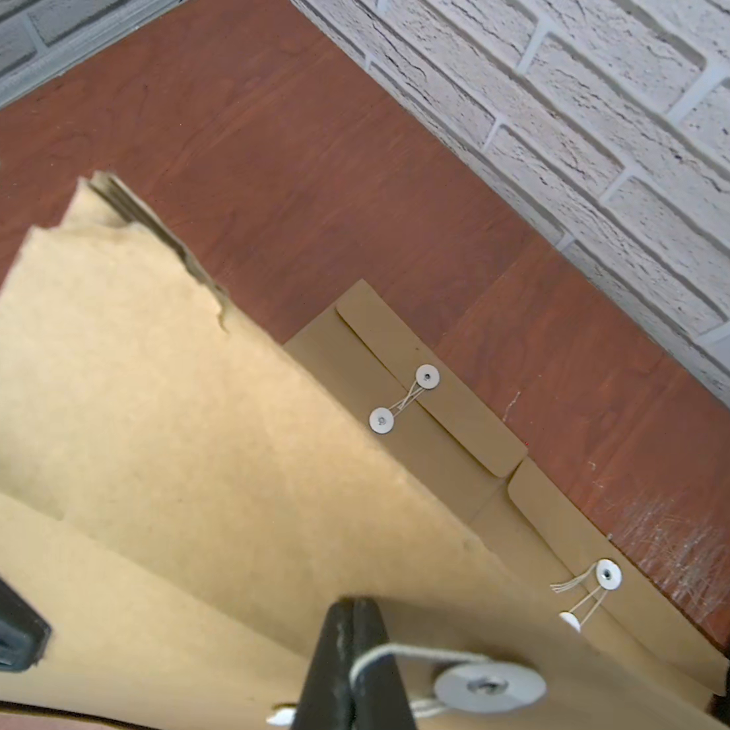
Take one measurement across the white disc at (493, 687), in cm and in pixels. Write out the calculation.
True size ≈ 2.5 cm
Opposite edges: (433, 687), (546, 687)
Size in the image = 546 - 433 = 113 px
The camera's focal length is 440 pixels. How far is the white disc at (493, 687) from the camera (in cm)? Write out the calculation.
Distance = focal length × true size / size in the image = 440 × 2.5 / 113 = 9.7 cm
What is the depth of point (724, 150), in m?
0.334
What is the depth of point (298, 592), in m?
0.096
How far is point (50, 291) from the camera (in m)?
0.071
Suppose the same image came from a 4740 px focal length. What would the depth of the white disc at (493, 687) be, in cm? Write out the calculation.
Distance = focal length × true size / size in the image = 4740 × 2.5 / 113 = 104.9 cm
